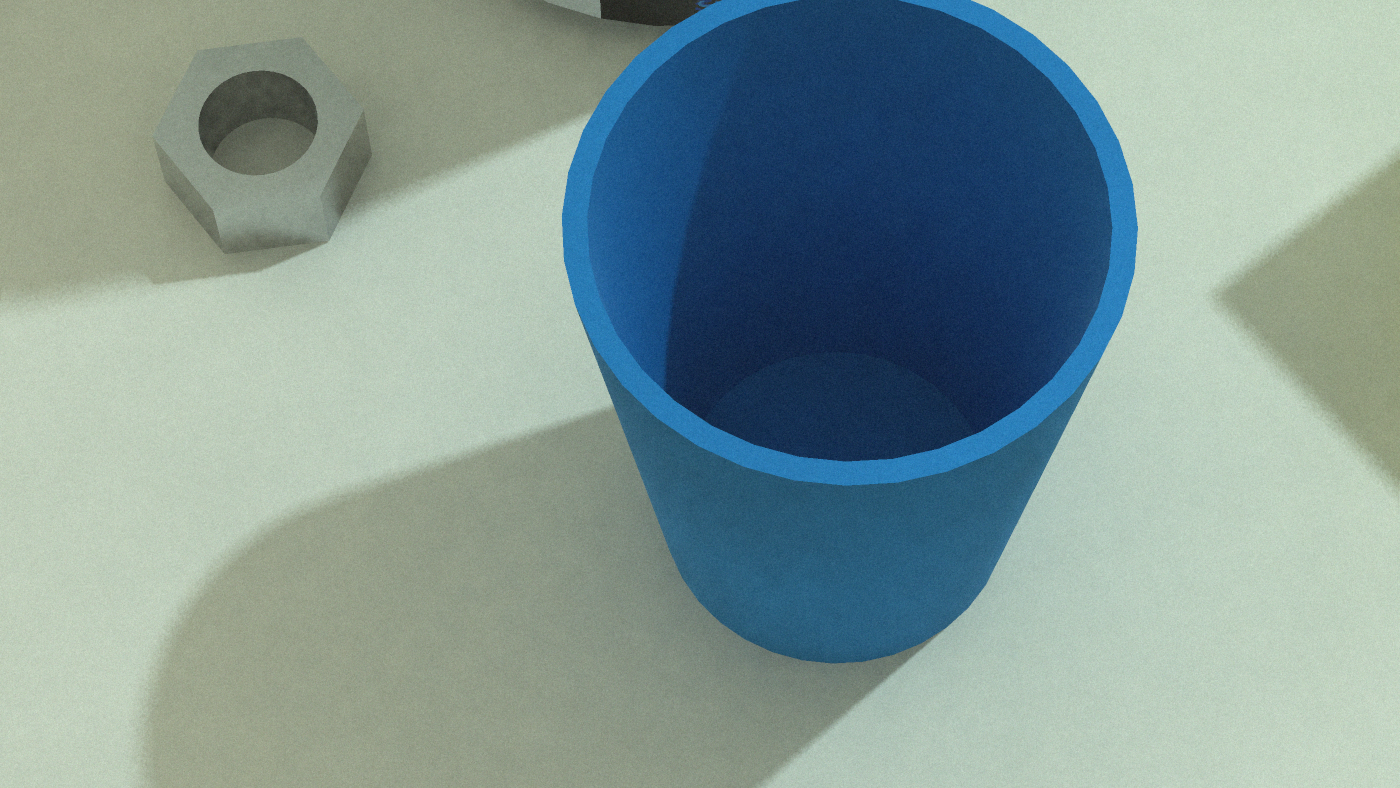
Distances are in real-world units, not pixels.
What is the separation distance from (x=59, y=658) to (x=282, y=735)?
32 mm

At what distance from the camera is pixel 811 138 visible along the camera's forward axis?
0.499 m

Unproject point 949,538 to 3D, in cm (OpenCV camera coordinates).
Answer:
(3.0, 1.8, 47.8)

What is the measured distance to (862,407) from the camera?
538mm

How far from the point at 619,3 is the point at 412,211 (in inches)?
1.64

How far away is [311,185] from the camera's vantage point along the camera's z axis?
54.2 cm

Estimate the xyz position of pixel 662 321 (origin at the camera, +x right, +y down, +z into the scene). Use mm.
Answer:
(-5, -9, 508)

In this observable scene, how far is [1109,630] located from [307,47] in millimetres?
139

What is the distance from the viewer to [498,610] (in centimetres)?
53.0

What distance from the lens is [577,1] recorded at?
0.560 metres

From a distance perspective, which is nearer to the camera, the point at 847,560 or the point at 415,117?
the point at 847,560

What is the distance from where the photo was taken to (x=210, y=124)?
0.554 meters

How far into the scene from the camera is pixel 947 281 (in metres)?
0.518

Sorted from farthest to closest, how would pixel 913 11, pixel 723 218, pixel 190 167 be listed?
pixel 190 167, pixel 723 218, pixel 913 11

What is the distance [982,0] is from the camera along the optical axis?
570mm

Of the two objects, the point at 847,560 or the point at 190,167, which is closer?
the point at 847,560

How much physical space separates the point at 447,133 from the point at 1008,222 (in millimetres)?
100
